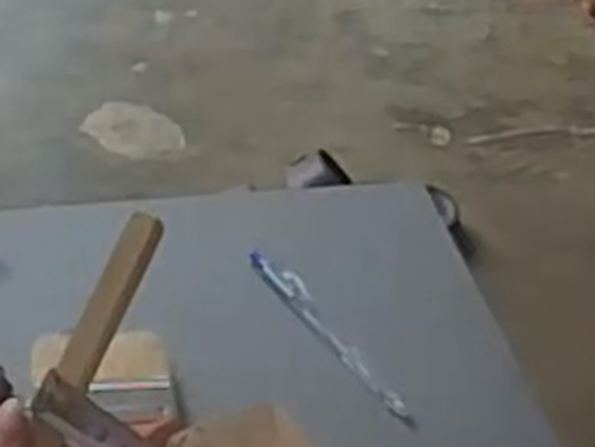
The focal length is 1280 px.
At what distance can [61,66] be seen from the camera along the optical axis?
134.0 centimetres

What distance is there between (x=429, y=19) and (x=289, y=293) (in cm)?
87.9

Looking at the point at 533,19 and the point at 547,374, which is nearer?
the point at 547,374

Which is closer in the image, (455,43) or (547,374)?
(547,374)

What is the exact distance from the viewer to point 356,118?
4.368 ft

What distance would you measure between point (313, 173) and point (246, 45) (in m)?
0.381

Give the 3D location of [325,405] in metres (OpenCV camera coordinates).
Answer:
(0.014, 0.092, 0.651)

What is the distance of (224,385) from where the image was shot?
26.07 inches

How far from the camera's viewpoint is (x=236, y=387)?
660mm

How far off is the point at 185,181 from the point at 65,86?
0.184 meters

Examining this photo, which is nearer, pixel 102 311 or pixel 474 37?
pixel 102 311

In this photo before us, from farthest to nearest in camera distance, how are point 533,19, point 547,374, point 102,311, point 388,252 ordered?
point 533,19 → point 547,374 → point 388,252 → point 102,311

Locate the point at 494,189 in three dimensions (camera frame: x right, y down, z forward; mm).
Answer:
(190, -33, 1254)

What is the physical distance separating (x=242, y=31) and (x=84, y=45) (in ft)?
0.616

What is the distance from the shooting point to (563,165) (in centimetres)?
131.0

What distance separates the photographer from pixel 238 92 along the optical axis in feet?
4.451

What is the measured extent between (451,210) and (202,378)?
0.536 metres

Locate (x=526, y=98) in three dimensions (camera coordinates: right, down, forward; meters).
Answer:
(0.250, -0.137, 1.414)

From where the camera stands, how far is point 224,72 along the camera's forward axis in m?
1.386

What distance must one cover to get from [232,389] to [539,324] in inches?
19.53

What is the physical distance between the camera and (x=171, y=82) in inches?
53.36

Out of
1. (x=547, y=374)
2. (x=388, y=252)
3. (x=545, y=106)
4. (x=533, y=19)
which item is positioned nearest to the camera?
(x=388, y=252)

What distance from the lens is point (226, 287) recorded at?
71.4 centimetres
